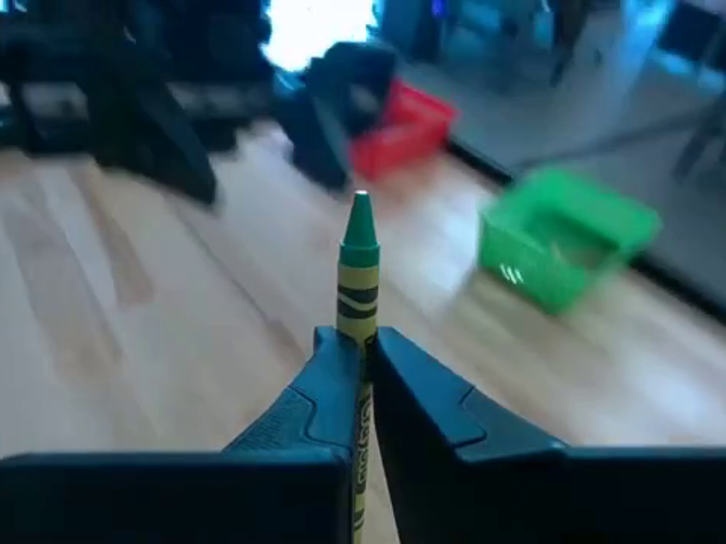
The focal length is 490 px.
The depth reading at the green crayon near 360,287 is 0.098 m.
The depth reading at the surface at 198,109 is 0.236 m.
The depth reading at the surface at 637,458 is 0.037 m.
